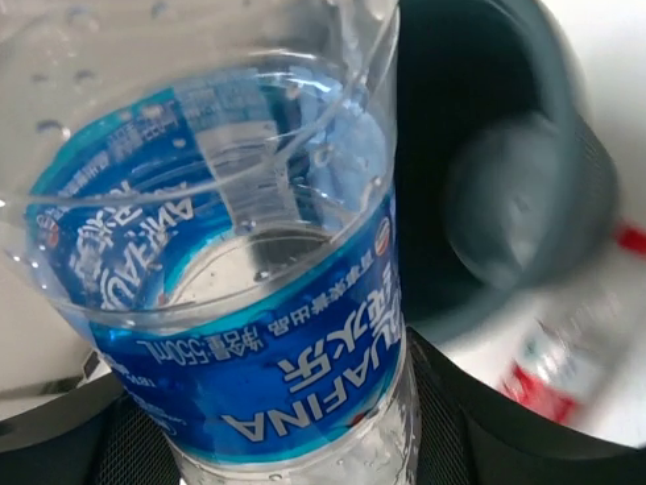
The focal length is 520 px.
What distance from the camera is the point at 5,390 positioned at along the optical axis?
1007 mm

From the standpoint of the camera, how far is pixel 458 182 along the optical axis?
0.525 metres

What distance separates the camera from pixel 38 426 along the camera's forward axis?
0.248ft

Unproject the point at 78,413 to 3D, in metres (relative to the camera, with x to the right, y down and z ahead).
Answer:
(-0.040, 0.028, 0.082)

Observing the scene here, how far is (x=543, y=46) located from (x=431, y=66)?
0.478 feet

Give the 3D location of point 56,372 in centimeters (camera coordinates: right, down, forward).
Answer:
(-55.9, 27.2, 105.7)

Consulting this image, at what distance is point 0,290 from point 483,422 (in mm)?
882

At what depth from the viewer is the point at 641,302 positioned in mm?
418

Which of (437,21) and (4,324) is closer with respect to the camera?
(437,21)

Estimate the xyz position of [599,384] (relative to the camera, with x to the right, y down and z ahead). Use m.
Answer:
(0.237, 0.122, 0.433)

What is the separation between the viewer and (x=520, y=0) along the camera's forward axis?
0.809 feet

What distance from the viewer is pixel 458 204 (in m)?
0.525

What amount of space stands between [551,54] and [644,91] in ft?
0.818

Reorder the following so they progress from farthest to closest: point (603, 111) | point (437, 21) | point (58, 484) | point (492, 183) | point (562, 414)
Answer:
point (492, 183)
point (603, 111)
point (562, 414)
point (437, 21)
point (58, 484)

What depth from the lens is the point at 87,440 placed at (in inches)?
2.90

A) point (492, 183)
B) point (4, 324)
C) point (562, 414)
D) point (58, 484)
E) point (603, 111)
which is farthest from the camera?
point (4, 324)

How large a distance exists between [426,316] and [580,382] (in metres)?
0.212

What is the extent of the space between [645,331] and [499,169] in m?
0.189

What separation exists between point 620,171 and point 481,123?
12.3 centimetres

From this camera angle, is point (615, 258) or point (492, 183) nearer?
point (615, 258)

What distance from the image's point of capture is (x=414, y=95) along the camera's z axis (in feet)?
1.339

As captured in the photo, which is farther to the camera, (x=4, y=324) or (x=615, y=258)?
(x=4, y=324)

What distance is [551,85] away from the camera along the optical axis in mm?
239
